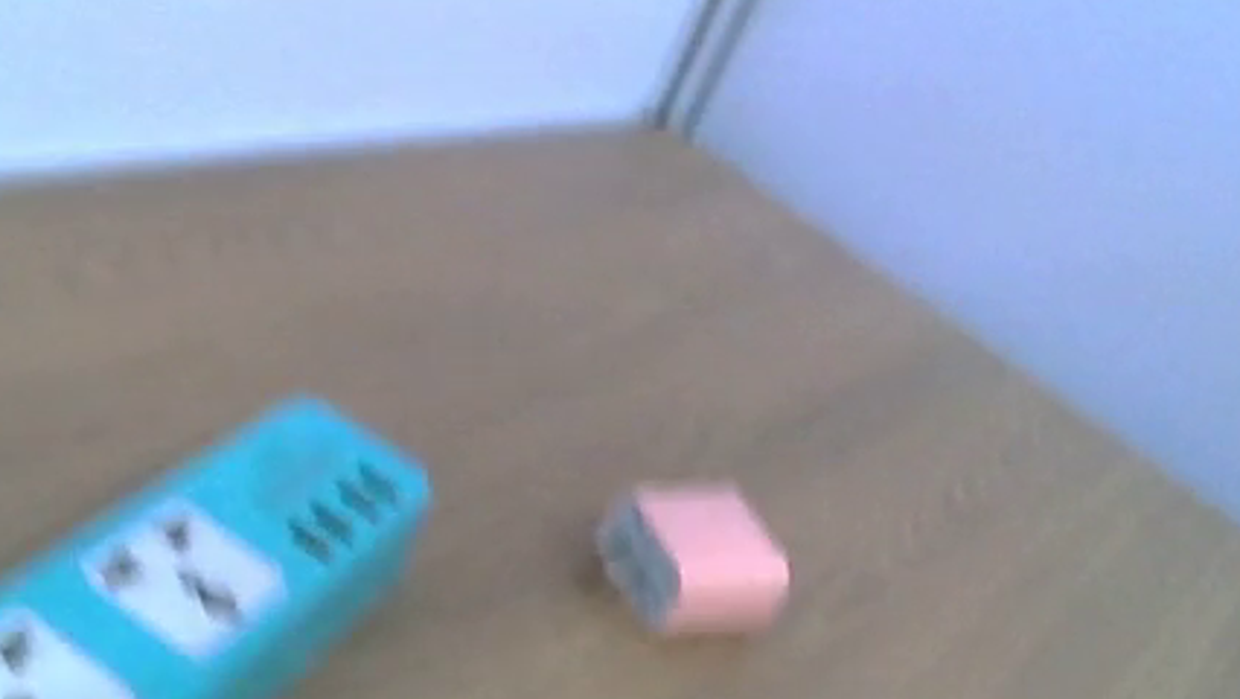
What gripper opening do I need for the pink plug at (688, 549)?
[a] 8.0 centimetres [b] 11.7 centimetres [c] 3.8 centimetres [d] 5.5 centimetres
[d]
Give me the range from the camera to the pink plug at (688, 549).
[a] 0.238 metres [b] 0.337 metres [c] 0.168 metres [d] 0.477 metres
[b]
